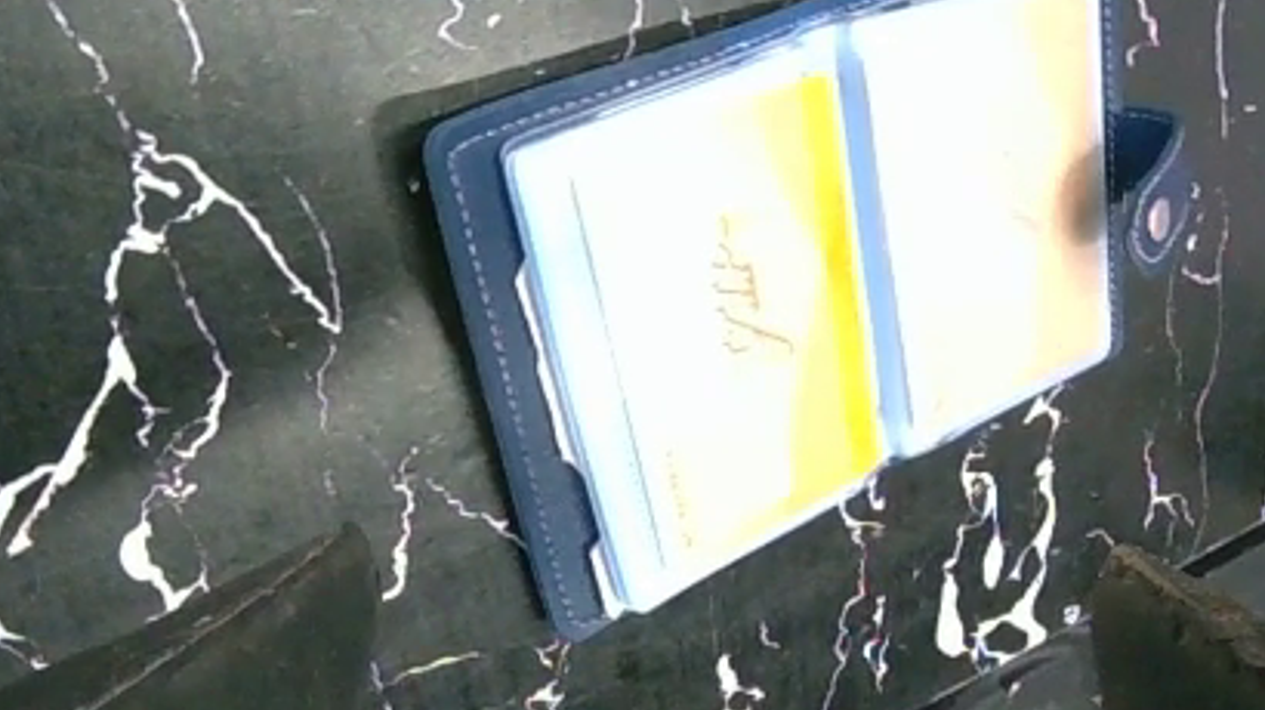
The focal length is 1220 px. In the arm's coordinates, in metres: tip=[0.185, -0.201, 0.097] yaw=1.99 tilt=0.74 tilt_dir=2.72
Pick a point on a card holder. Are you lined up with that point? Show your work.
Card holder: pixel (760, 257)
Going straight down, the gripper lands at: (495, 378)
Offset right in the picture ≈ 0.051 m
Offset up in the picture ≈ 0.013 m
Picture right, in the arm's axes = (cos(yaw), sin(yaw)) = (cos(1.99), sin(1.99)) = (-0.407, 0.913)
Picture up, in the arm's axes = (-sin(yaw), cos(yaw)) = (-0.913, -0.407)
Move = offset right * picture right + offset up * picture up = 0.051 * (-0.407, 0.913) + 0.013 * (-0.913, -0.407) = (-0.033, 0.041) m
Goal = tip + move = (0.185, -0.201) + (-0.033, 0.041) = (0.152, -0.160) m
Distance to move = sqrt((-0.033)^2 + 0.041^2) = 0.053 m
Lined up (within 0.02 m)? 0.053 >= 0.02, so no
